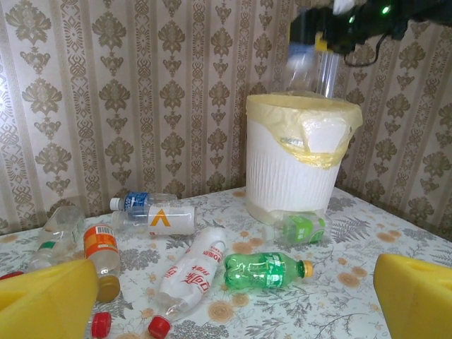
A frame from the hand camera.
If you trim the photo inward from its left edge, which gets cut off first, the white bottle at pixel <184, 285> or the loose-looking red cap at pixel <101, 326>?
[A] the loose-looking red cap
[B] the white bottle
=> A
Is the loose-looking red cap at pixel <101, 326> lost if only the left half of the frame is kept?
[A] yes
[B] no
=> B
